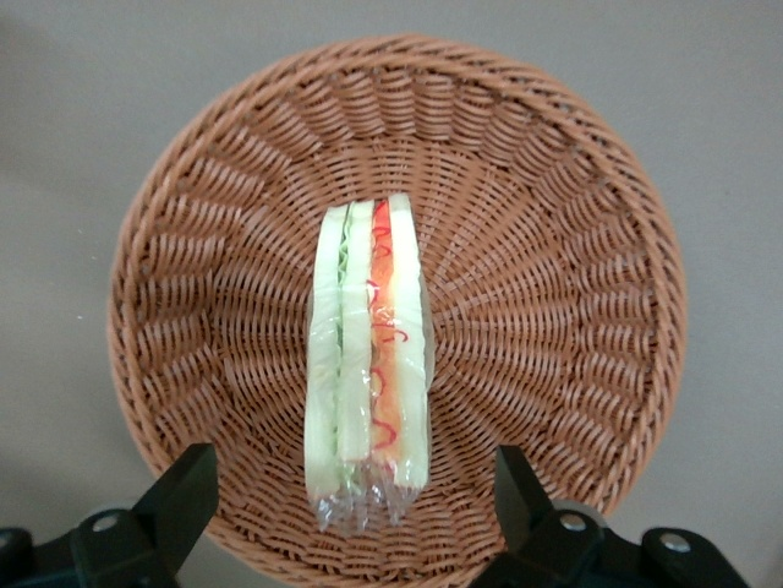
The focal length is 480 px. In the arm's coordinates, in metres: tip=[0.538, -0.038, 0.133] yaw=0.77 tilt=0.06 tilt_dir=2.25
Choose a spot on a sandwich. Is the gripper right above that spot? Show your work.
Sandwich: pixel (368, 369)
Spot straight below the gripper: (361, 438)
Offset right in the picture ≈ 0.002 m
Offset up in the picture ≈ 0.023 m
Picture right, in the arm's axes = (cos(yaw), sin(yaw)) = (cos(0.77), sin(0.77)) = (0.718, 0.696)
Picture up, in the arm's axes = (-sin(yaw), cos(yaw)) = (-0.696, 0.718)
Move = offset right × picture right + offset up × picture up = 0.002 × (0.718, 0.696) + 0.023 × (-0.696, 0.718) = (-0.015, 0.018) m
Goal = tip + move = (0.538, -0.038) + (-0.015, 0.018) = (0.523, -0.020) m
Length of the move = √((-0.015)² + 0.018²) = 0.023 m
Lined up (within 0.02 m)? 0.023 ≥ 0.02, so no
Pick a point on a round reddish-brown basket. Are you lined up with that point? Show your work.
Round reddish-brown basket: pixel (551, 308)
Spot straight below the gripper: (361, 438)
Offset right in the picture ≈ 0.106 m
Offset up in the picture ≈ 0.034 m
Picture right, in the arm's axes = (cos(yaw), sin(yaw)) = (cos(0.77), sin(0.77)) = (0.718, 0.696)
Picture up, in the arm's axes = (-sin(yaw), cos(yaw)) = (-0.696, 0.718)
Move = offset right × picture right + offset up × picture up = 0.106 × (0.718, 0.696) + 0.034 × (-0.696, 0.718) = (0.052, 0.098) m
Goal = tip + move = (0.538, -0.038) + (0.052, 0.098) = (0.590, 0.060) m
Length of the move = √(0.052² + 0.098²) = 0.111 m
Lined up (within 0.02 m)? 0.111 ≥ 0.02, so no
